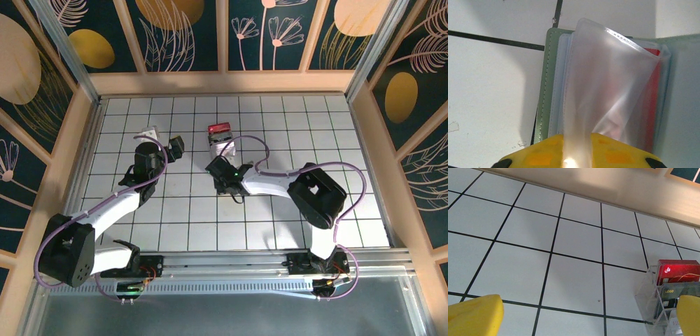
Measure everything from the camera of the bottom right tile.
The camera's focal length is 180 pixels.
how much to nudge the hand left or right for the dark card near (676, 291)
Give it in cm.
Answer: 13.6 cm to the right
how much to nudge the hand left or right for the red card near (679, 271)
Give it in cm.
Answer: 14.7 cm to the right
